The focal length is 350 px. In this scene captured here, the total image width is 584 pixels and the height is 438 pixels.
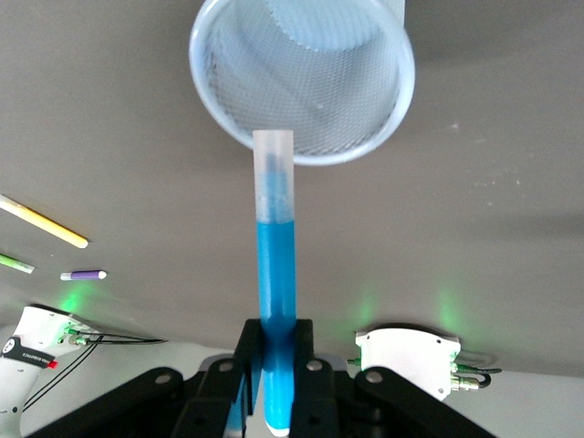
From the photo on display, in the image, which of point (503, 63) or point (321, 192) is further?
point (321, 192)

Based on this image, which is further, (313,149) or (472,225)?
(472,225)

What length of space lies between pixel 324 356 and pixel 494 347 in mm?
630

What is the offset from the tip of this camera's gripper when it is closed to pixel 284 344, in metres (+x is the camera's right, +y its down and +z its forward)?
(0.007, -0.010, -0.022)

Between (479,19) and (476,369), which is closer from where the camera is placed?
(479,19)

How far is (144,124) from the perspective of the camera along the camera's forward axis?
31.9cm

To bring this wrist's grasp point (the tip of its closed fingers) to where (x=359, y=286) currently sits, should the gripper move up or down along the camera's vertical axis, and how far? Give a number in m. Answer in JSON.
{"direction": "down", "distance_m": 0.036}

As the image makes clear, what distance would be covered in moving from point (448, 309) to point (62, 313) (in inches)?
42.09

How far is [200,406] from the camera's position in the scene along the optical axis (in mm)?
91

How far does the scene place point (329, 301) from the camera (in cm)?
58.8

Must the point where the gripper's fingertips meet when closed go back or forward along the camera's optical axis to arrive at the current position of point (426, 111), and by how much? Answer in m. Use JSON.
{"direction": "forward", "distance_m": 0.089}

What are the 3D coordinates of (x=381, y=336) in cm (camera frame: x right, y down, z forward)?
(15.2, 20.2, 61.3)

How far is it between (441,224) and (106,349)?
4.012 feet

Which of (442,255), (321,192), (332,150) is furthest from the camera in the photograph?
(442,255)

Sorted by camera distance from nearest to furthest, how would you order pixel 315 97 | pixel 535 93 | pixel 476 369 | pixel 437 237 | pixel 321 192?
1. pixel 315 97
2. pixel 535 93
3. pixel 321 192
4. pixel 437 237
5. pixel 476 369

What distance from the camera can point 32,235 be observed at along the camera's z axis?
589 mm

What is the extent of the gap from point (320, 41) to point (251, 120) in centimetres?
8.4

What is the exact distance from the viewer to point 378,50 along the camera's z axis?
0.20 metres

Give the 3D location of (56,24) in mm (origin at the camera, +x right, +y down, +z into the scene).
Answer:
(-170, -140, 250)

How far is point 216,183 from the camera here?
37.3 cm

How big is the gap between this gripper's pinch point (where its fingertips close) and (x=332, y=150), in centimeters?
9.9

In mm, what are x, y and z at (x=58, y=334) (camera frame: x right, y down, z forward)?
(-694, 336, 1030)

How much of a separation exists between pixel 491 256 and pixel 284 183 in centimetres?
34.6

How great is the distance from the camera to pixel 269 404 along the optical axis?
0.15 meters

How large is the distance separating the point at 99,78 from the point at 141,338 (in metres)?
1.06

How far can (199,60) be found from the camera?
13.7 cm

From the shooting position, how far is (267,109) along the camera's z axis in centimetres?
18.1
